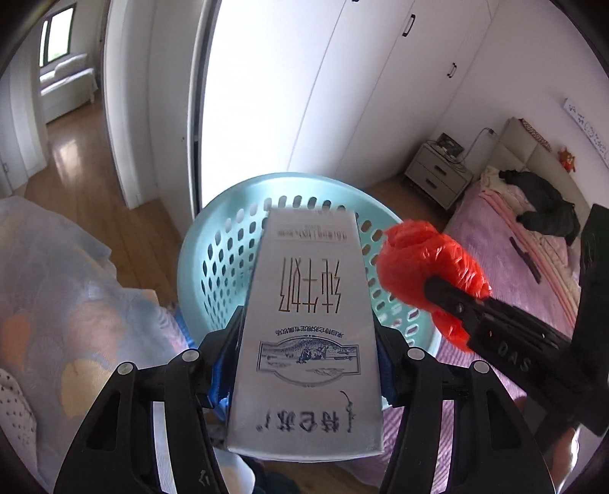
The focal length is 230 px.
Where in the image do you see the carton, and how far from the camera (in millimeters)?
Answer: <308, 327>, 92 millimeters
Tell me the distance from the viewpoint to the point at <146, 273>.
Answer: ~814 millimeters.
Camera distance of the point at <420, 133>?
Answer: ~1492 millimeters.
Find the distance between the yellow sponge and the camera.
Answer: Not found.
